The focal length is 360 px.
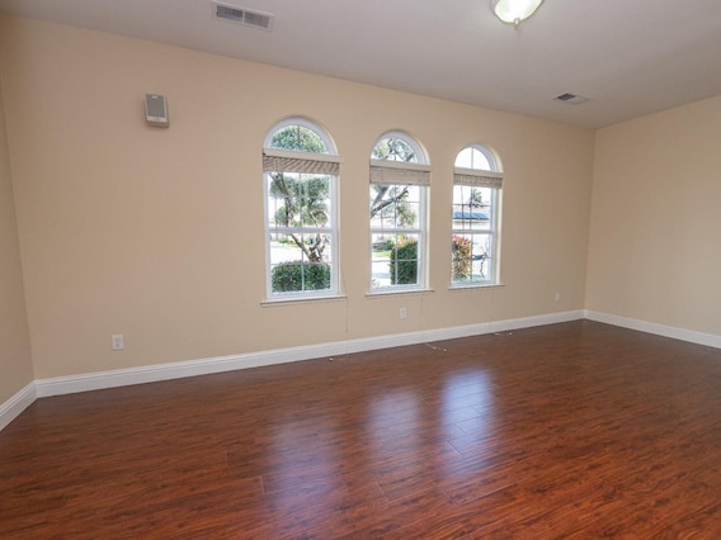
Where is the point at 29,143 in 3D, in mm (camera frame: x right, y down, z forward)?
(-2406, -921, 2688)

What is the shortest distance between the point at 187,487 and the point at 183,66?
10.1 ft

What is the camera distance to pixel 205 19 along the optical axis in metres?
2.57

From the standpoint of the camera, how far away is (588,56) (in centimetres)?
296

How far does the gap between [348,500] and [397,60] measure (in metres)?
3.28

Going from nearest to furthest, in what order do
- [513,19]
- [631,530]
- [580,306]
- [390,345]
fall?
[631,530]
[513,19]
[390,345]
[580,306]

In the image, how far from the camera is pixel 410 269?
4.18 meters

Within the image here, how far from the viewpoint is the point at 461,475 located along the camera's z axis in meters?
1.87

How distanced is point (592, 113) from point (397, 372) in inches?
159

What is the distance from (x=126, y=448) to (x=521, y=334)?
422cm

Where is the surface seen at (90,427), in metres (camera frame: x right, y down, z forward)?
(-1.78, 1.04, 2.42)

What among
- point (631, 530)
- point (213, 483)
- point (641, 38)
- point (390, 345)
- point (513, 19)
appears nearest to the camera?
point (631, 530)

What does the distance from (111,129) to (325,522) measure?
10.3ft

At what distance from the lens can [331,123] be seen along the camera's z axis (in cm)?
353

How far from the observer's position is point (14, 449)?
2192 mm

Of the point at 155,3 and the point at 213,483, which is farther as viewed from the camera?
the point at 155,3

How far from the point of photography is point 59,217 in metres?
2.79

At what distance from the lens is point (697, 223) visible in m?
4.03

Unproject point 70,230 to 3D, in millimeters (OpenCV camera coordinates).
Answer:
(-2224, -307, 2822)

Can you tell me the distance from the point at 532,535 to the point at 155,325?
9.97 ft

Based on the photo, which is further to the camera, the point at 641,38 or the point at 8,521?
the point at 641,38

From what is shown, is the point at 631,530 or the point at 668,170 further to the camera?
the point at 668,170

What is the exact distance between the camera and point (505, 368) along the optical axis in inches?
134
